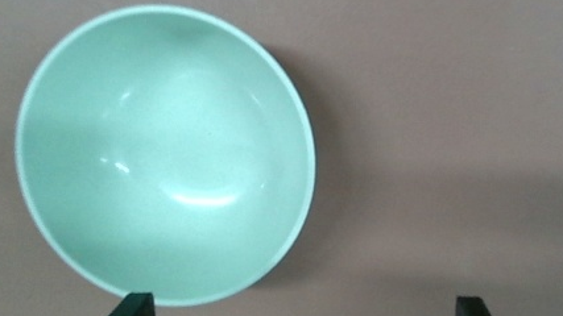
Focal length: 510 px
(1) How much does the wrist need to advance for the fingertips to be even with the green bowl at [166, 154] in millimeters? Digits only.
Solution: 117
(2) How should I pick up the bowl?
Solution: Grip it gently by the rim and keep it level as you lift.
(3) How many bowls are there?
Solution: One
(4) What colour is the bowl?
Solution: Pale mint green
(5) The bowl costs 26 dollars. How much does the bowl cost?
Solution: The bowl costs 26 dollars.
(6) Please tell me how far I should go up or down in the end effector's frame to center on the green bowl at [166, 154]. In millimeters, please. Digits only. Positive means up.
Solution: 29
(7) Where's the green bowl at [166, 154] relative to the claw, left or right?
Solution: left
